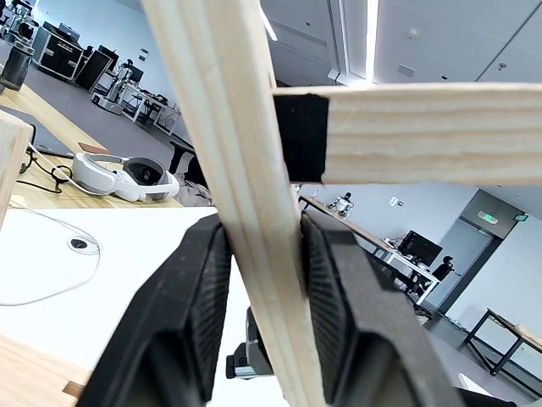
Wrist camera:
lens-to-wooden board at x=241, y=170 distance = 7.2 cm.
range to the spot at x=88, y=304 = 38.5 cm.
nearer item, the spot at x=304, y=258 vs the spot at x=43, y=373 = The spot at x=304, y=258.
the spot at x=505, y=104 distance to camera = 6.5 cm.
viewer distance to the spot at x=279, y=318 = 10.0 cm.
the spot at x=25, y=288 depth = 35.1 cm.
